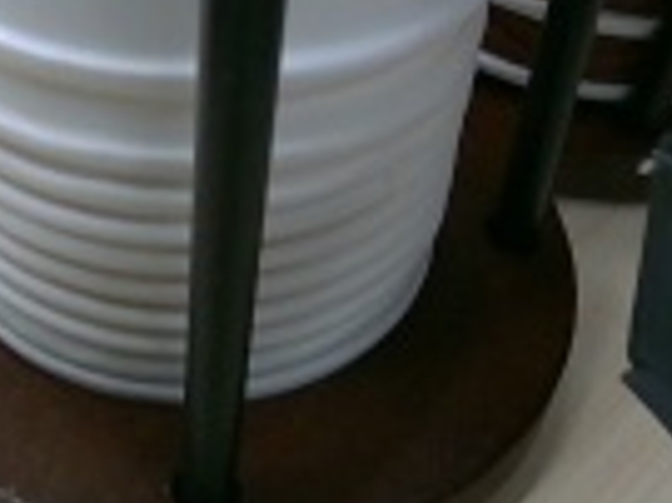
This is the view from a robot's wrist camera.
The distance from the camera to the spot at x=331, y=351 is 14.6 centimetres.
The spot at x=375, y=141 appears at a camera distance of 12.2 centimetres.
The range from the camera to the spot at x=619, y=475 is 16.0 centimetres.
